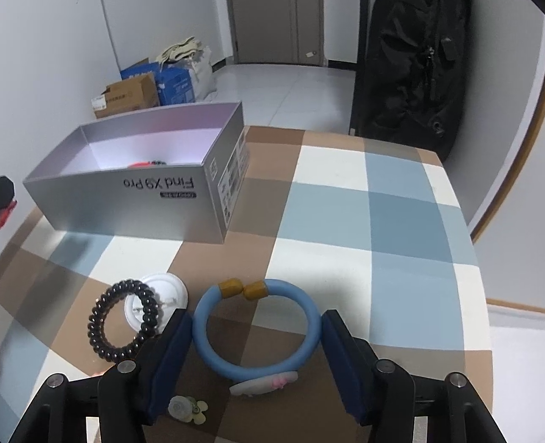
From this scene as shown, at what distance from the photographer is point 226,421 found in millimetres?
93

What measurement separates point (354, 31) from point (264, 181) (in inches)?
91.93

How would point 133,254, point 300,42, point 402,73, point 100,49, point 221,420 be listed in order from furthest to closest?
point 300,42, point 100,49, point 402,73, point 133,254, point 221,420

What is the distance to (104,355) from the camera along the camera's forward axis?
0.355 feet

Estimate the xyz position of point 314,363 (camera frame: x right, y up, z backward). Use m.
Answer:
(0.022, -0.069, -0.114)

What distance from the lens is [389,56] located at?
1.017 ft

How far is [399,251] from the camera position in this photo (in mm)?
159

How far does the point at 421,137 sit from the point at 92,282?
44.5 centimetres

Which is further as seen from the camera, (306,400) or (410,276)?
(410,276)

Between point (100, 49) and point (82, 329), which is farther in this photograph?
point (100, 49)

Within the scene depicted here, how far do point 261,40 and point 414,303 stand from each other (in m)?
2.541

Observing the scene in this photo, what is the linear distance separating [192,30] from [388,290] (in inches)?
84.65

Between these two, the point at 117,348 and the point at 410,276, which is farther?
the point at 410,276

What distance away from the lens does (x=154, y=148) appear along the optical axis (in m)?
0.228

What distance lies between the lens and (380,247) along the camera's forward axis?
0.531ft

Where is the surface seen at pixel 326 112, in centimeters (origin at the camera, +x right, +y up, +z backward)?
(29.5, 59.2, -130.2)

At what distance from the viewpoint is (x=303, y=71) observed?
74.98 inches

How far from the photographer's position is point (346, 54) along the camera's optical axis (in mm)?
1920

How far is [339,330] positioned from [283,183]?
0.460ft

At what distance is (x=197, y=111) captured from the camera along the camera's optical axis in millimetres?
199

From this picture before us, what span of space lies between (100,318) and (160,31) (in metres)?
1.754

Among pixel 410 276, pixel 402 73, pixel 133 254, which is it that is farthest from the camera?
pixel 402 73

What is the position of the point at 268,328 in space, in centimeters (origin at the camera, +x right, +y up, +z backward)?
(-0.2, -5.6, -12.8)
